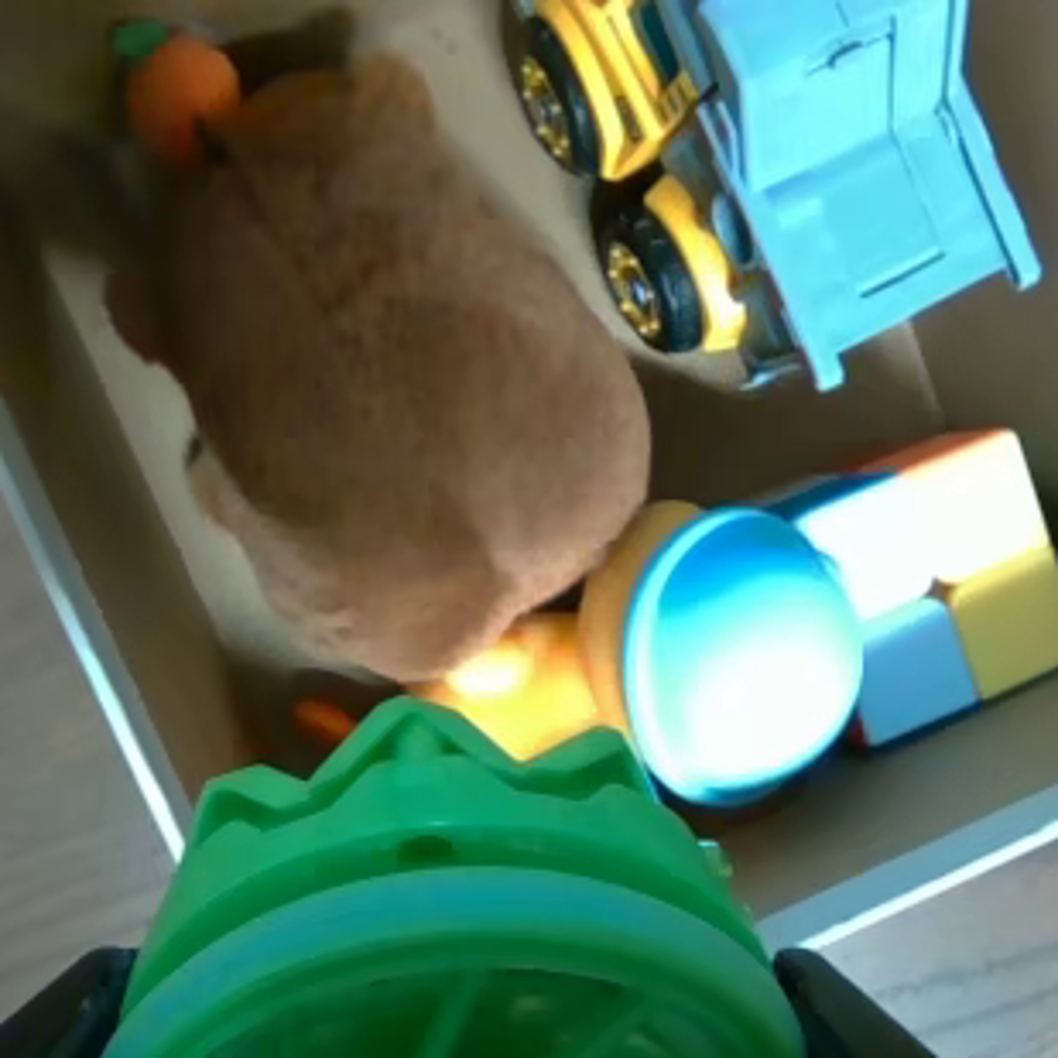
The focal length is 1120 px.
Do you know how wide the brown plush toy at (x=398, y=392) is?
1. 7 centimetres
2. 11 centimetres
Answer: 1
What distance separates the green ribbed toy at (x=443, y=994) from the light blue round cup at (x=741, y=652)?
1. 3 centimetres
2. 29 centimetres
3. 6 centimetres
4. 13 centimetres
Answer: 4
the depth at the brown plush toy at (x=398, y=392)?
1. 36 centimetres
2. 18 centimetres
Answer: 2
